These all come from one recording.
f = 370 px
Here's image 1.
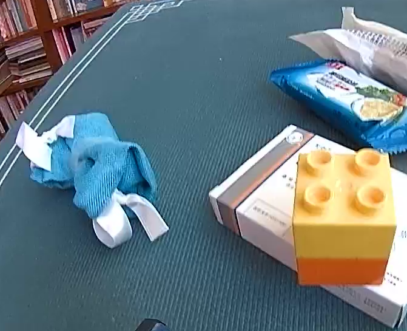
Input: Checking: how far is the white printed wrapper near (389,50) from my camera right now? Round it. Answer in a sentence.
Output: The depth is 22 cm.
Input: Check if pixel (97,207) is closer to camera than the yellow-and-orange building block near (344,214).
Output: no
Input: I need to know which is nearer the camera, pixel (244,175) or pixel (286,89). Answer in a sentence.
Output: Pixel (244,175) is closer to the camera.
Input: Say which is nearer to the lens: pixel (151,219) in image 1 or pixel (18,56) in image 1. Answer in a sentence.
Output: That would be pixel (151,219) in image 1.
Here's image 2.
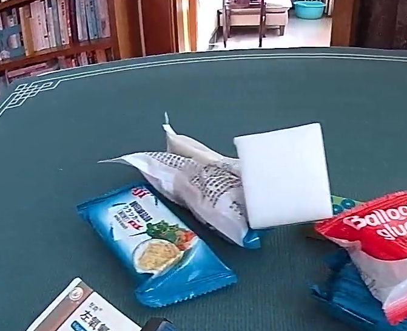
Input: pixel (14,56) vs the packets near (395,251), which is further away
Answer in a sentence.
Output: The farther one is pixel (14,56).
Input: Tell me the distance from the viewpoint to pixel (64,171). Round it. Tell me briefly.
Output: Close to 33 cm.
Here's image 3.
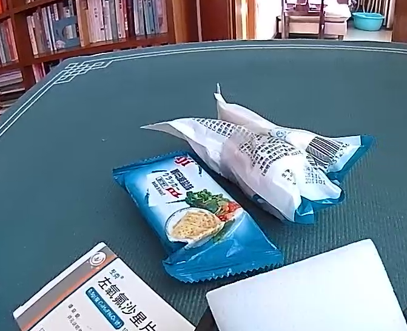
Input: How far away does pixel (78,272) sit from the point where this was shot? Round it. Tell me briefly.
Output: Roughly 17 cm.
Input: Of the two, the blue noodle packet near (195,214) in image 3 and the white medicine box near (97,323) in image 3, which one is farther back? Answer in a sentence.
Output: The farther one is the blue noodle packet.
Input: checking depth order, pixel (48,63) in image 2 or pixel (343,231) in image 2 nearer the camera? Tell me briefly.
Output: pixel (343,231) in image 2
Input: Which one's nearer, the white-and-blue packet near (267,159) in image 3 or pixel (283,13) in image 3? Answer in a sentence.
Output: That's the white-and-blue packet near (267,159) in image 3.
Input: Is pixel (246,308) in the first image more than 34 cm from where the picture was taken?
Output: no
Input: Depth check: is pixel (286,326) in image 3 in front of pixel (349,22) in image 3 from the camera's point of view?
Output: yes
